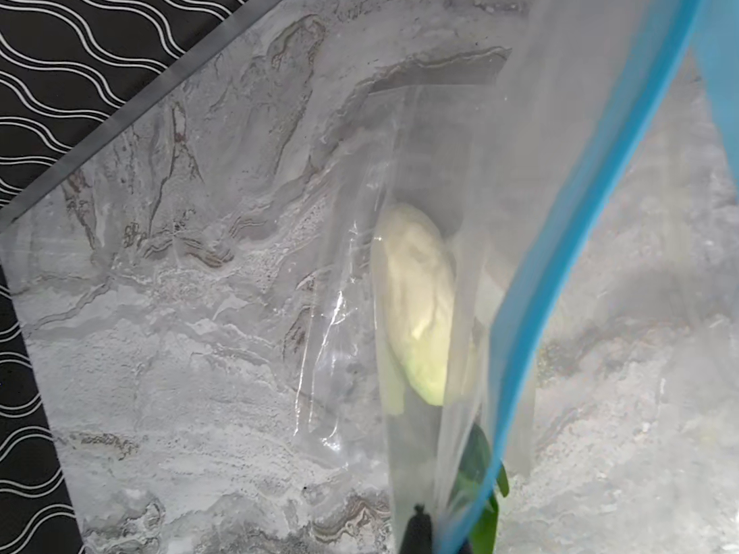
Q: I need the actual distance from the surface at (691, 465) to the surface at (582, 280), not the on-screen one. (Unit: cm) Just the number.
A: 12.3
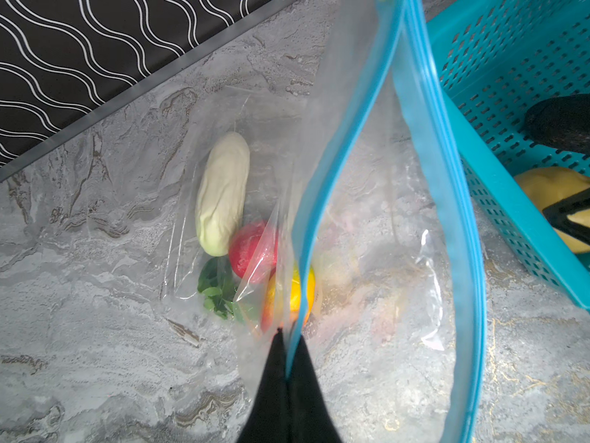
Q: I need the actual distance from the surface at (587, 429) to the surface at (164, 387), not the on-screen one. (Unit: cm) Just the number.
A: 42.3
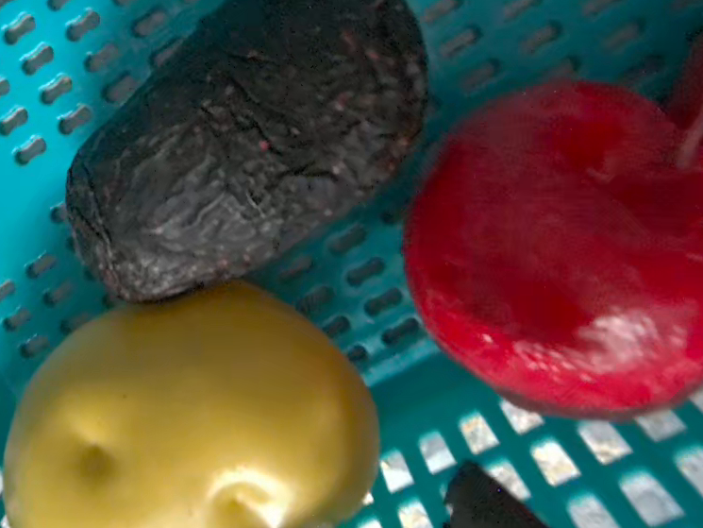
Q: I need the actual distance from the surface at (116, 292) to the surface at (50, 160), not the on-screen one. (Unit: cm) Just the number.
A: 4.5
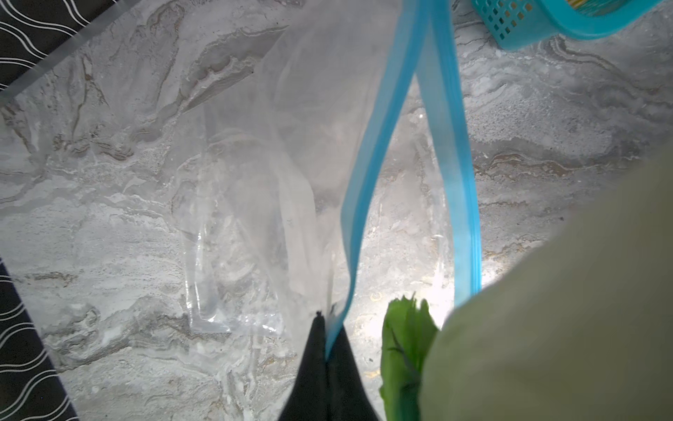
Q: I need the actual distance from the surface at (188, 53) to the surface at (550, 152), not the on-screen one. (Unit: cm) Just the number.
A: 44.9
